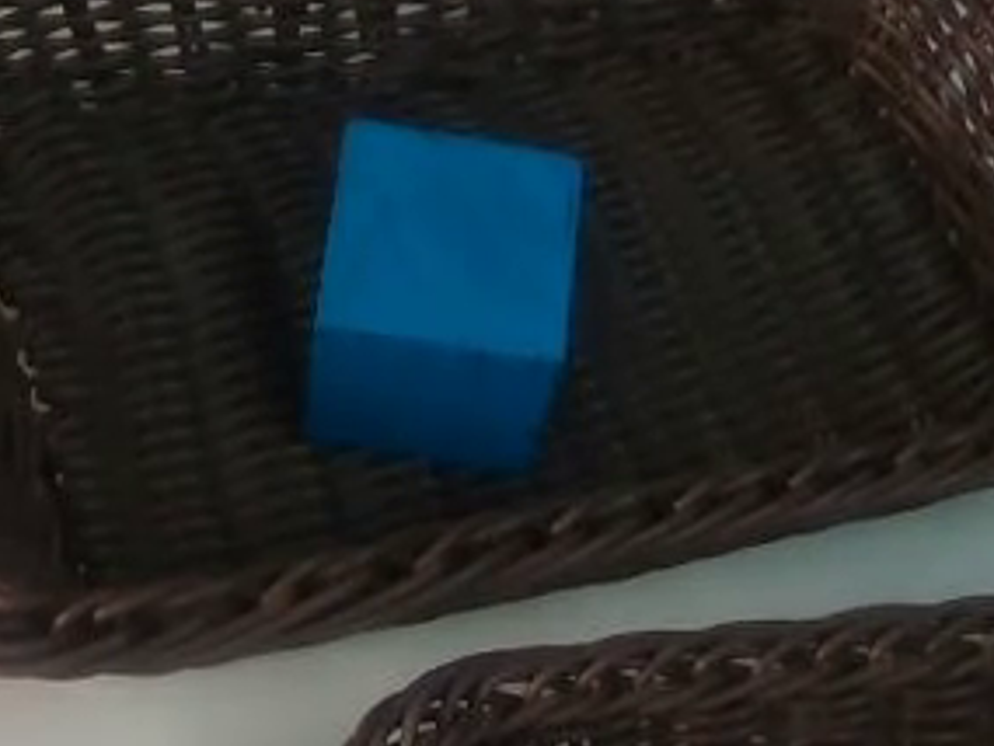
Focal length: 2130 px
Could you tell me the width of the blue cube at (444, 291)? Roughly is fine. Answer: Approx. 5 cm.
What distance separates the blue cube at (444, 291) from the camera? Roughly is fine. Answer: Approx. 42 cm.
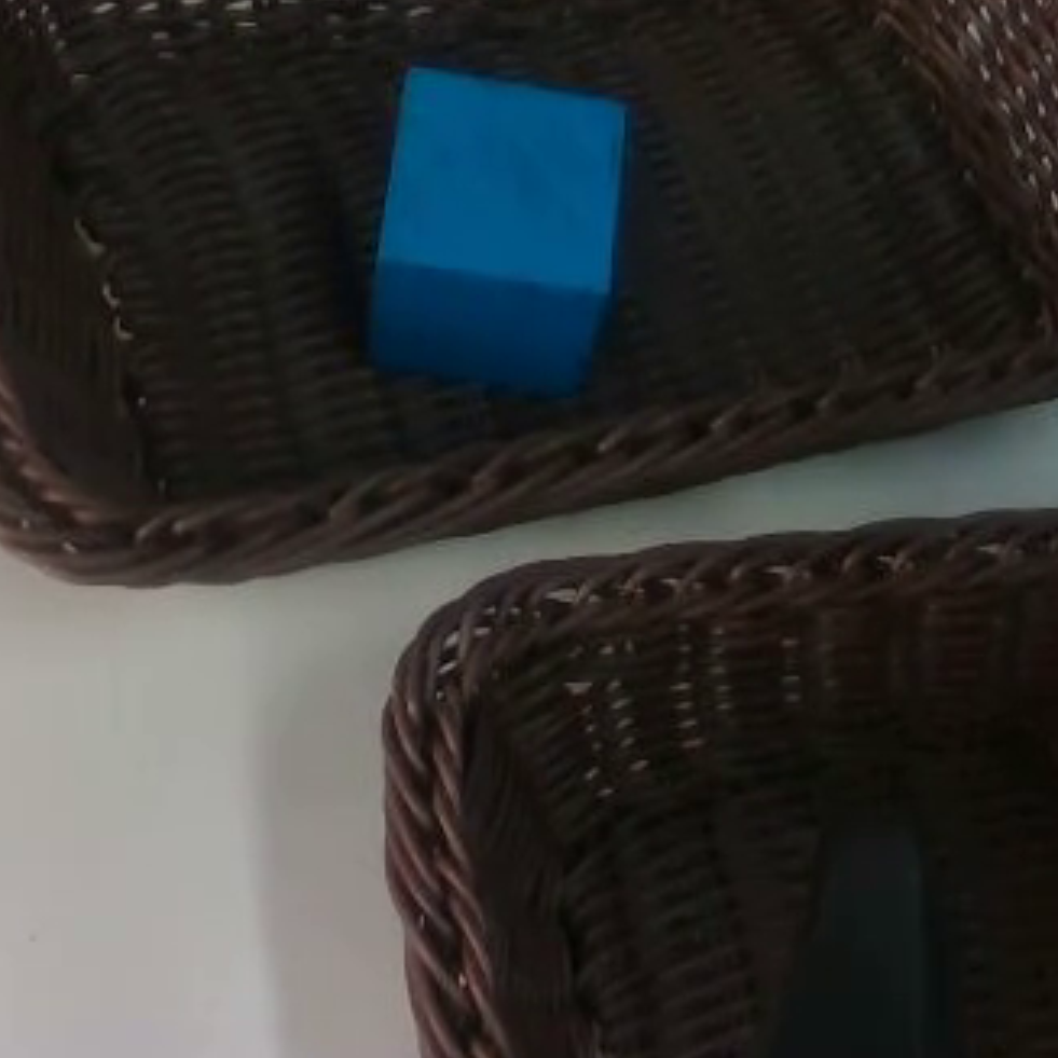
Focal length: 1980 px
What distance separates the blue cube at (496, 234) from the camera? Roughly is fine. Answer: Approx. 42 cm.
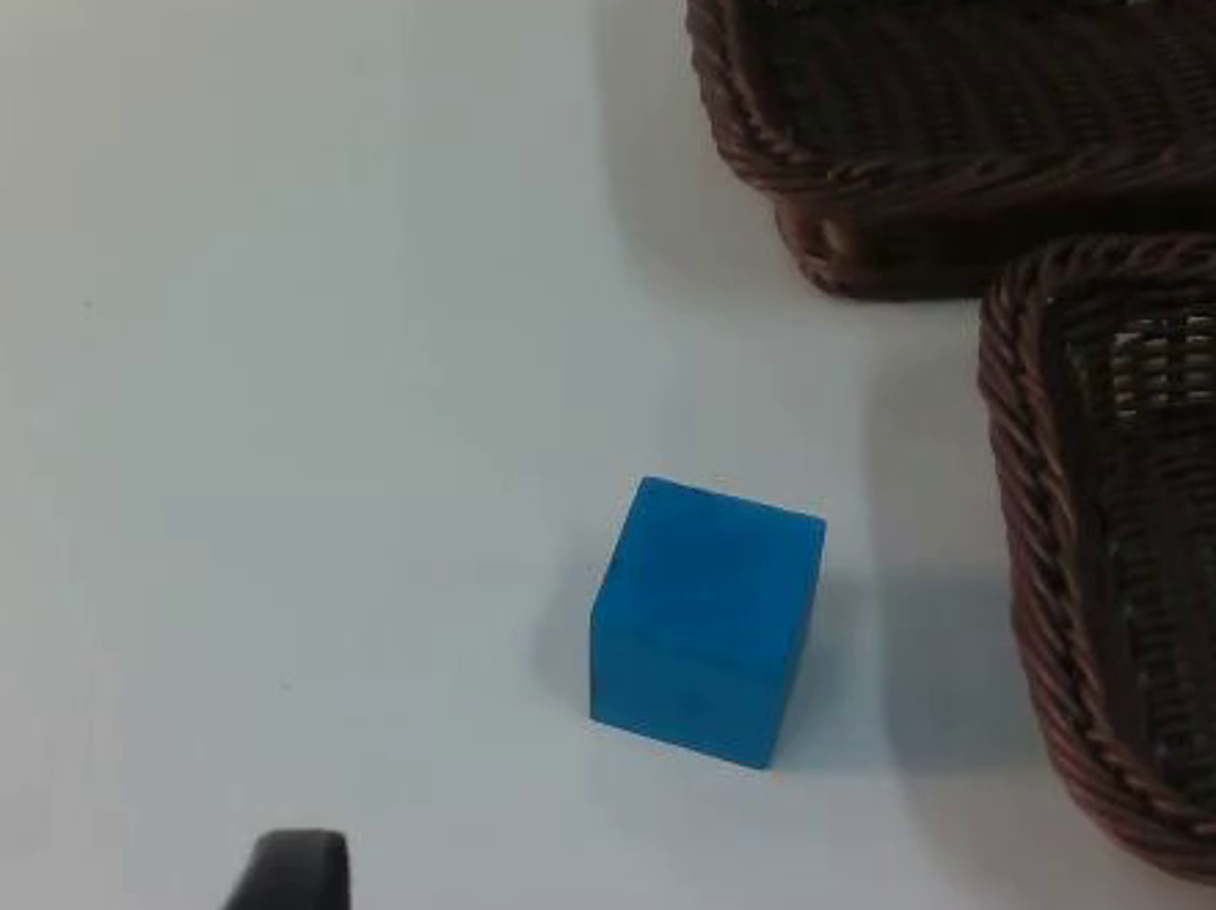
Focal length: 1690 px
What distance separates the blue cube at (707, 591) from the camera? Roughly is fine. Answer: Approx. 42 cm.
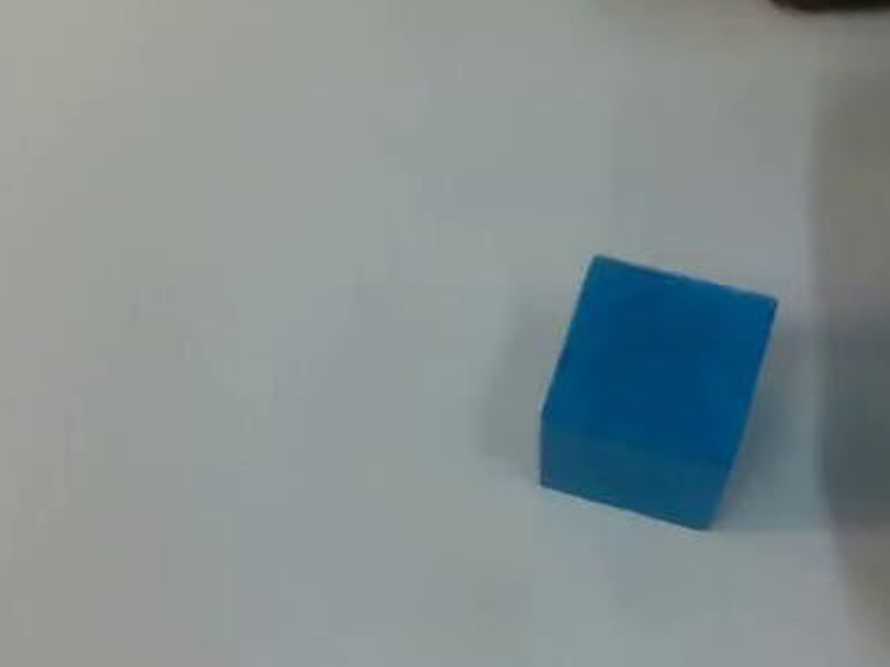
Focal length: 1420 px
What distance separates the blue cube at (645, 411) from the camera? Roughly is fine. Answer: Approx. 35 cm.
